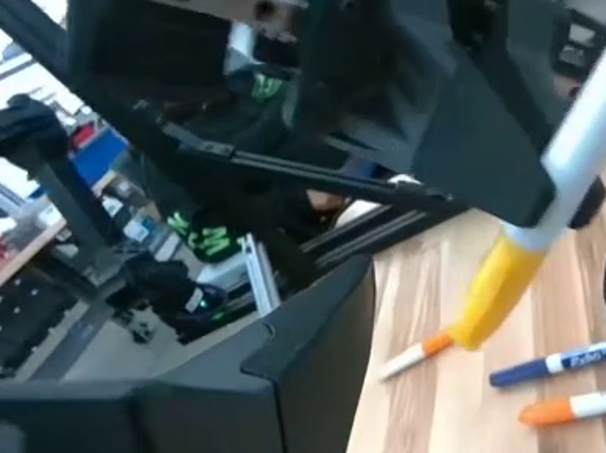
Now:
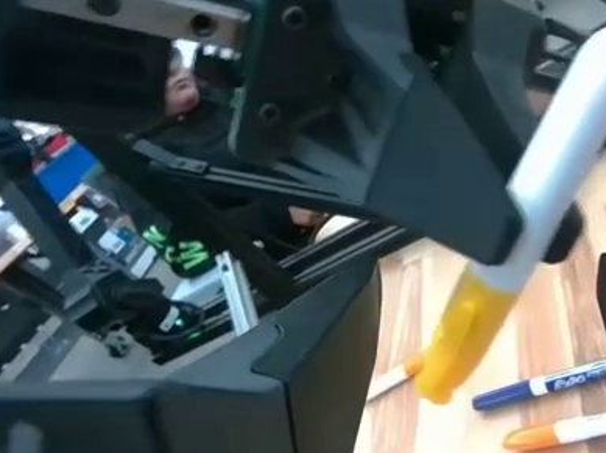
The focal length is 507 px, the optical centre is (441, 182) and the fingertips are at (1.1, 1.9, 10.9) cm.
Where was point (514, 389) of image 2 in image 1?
[530, 366]
